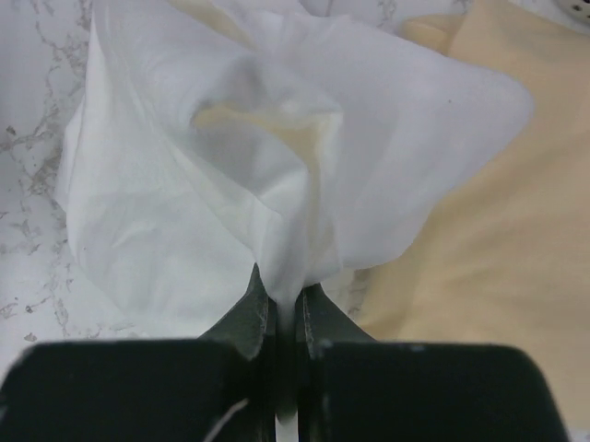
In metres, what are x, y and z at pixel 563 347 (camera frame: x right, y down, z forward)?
(0.201, 0.093, 0.264)

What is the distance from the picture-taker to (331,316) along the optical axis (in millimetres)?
90

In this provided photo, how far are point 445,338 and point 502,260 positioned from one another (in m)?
0.072

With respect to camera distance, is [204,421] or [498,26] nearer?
[204,421]

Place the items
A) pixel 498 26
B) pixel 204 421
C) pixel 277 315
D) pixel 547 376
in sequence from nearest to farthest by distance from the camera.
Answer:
pixel 204 421, pixel 277 315, pixel 498 26, pixel 547 376

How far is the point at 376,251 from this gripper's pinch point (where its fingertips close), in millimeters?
95

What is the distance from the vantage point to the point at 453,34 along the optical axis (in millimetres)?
249

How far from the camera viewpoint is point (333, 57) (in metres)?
0.226

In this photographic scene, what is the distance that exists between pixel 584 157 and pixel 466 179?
0.276ft

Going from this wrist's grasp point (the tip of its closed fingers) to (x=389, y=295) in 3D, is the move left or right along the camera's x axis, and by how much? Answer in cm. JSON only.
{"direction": "right", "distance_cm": 7.5}

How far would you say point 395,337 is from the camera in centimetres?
27.5

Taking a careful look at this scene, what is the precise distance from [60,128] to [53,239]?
0.091 meters

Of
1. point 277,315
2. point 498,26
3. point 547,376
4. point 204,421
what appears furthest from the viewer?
point 547,376

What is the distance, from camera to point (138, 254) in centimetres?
25.0

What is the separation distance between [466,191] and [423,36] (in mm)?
114

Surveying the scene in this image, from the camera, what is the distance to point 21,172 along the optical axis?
0.952 ft

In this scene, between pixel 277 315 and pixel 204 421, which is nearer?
pixel 204 421

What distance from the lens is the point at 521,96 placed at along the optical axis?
24.2 centimetres

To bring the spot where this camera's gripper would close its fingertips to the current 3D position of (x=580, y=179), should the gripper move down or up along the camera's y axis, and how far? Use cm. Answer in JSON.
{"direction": "up", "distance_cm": 5.1}

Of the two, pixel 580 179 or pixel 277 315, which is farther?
pixel 580 179

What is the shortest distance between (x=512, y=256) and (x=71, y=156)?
1.117ft

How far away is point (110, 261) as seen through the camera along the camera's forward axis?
25.9 cm

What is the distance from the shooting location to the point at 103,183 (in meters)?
0.243

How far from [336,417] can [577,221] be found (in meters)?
0.300

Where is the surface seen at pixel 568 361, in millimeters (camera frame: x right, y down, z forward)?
(204, 104, 265)

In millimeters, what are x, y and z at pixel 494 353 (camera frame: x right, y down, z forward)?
(19, 12, 33)

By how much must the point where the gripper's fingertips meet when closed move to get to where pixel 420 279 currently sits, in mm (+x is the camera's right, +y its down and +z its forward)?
(97, 22, 120)
